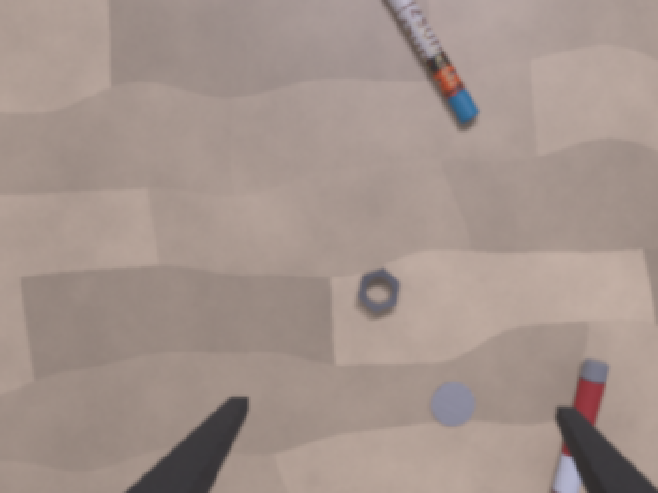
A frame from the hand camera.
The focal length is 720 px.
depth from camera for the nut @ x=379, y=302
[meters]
0.354 m

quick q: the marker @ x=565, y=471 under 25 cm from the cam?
nope

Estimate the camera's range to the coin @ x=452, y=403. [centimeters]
36.2 cm

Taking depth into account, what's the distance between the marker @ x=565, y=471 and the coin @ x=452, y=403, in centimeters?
6.6 cm

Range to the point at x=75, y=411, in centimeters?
37.0 cm

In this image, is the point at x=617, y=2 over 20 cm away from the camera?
yep

